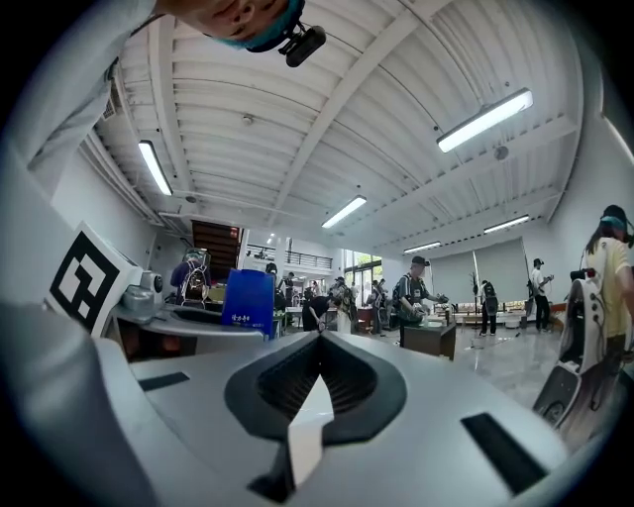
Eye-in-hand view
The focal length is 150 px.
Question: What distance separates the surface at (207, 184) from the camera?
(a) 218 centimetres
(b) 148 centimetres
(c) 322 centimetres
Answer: a

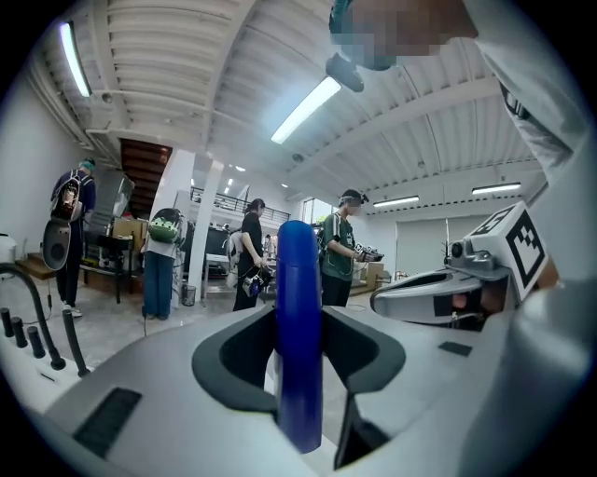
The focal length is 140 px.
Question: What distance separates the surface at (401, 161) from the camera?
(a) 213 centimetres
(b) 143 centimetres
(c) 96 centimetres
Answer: a

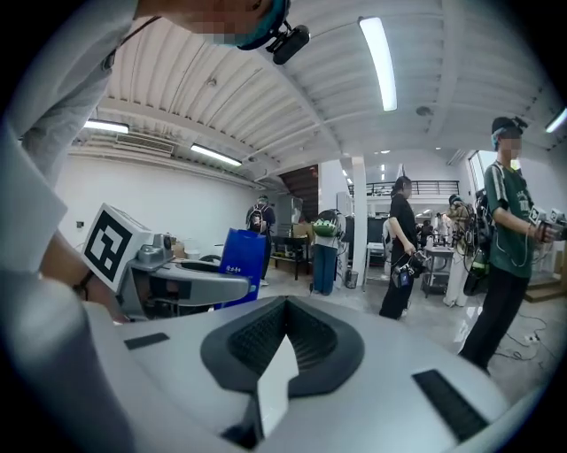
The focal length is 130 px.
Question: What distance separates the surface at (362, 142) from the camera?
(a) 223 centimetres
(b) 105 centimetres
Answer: a

